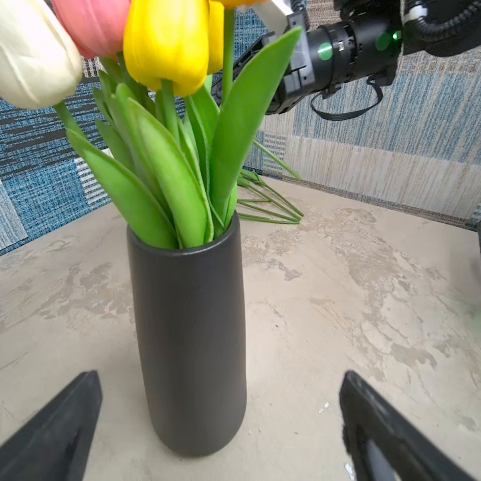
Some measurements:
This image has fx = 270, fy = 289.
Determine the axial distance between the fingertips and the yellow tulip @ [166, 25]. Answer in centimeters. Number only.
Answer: 5.8
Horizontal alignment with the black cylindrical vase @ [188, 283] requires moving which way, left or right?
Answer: left
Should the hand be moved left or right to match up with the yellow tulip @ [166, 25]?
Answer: left
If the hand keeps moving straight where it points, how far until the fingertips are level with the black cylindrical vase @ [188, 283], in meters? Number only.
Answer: 0.063
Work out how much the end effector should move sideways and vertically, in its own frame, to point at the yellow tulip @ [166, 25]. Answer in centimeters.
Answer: left by 1.7, up by 10.7
